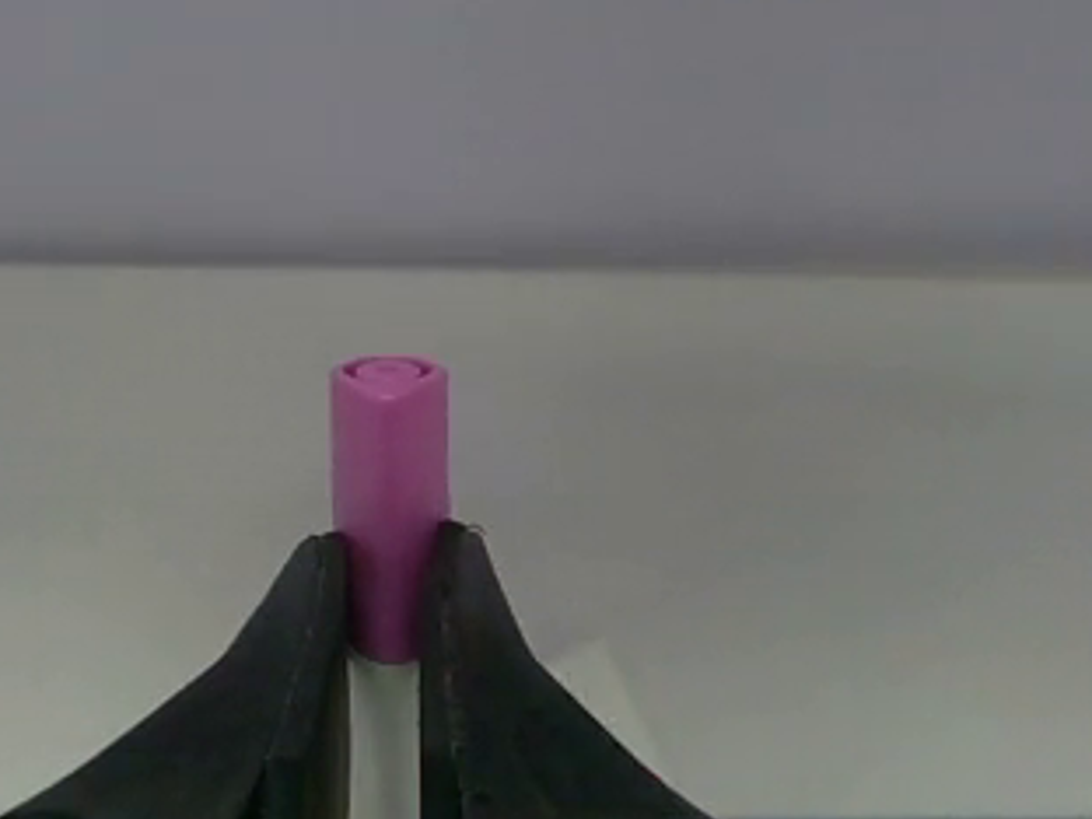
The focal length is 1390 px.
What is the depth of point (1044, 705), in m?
0.350
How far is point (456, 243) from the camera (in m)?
0.502
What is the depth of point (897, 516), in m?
0.395
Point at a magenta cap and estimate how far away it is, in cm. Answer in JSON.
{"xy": [386, 477], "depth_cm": 13.6}
